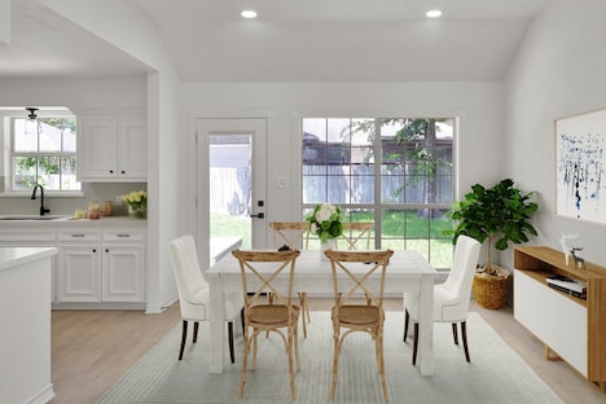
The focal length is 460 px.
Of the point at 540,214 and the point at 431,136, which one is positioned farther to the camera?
the point at 431,136

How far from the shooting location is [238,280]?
10.5ft

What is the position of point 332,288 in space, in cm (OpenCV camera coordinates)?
(20, 57, 314)

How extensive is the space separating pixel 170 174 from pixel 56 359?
6.82 feet

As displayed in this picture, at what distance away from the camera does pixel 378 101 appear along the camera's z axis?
5.23m

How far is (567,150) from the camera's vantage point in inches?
141

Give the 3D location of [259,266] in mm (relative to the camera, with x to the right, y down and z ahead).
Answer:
(-305, 456, 3404)

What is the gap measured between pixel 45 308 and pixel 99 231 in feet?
6.34

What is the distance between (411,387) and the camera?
2.99 meters

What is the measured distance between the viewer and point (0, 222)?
4741 mm

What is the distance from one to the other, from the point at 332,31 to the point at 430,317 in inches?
117

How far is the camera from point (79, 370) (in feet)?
11.3

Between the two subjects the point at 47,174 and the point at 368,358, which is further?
the point at 47,174

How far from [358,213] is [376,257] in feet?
8.86

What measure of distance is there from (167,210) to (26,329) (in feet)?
7.44

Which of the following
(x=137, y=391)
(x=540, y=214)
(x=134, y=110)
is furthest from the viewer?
(x=134, y=110)

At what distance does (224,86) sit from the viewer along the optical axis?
17.6ft

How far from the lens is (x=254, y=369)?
3305mm

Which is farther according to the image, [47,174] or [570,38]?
[47,174]

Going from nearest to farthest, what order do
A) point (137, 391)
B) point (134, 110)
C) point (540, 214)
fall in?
point (137, 391), point (540, 214), point (134, 110)

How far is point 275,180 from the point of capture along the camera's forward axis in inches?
211

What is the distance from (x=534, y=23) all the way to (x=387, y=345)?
3247 mm

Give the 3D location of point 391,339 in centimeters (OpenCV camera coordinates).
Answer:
(74, 113, 386)
